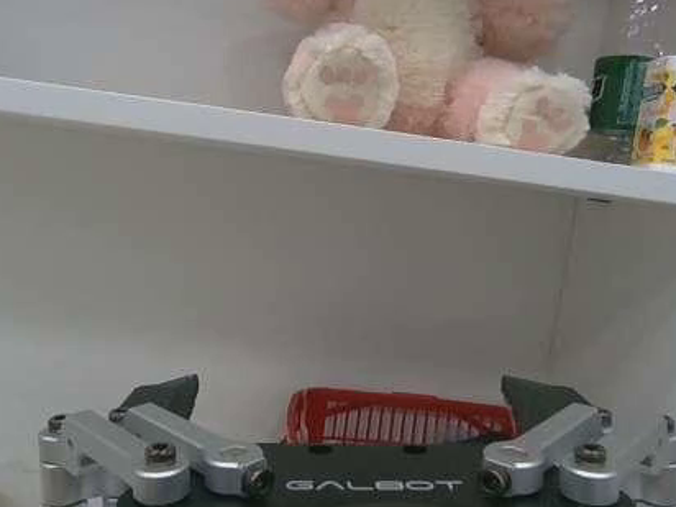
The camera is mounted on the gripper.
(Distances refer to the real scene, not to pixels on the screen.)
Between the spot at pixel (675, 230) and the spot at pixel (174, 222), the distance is 16 inches.
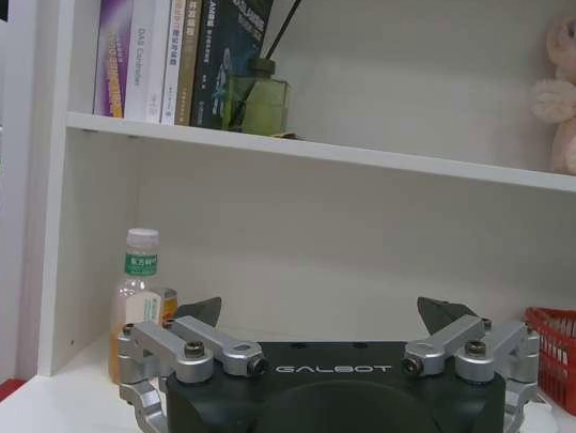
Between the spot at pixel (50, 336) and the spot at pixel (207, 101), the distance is 15 inches.
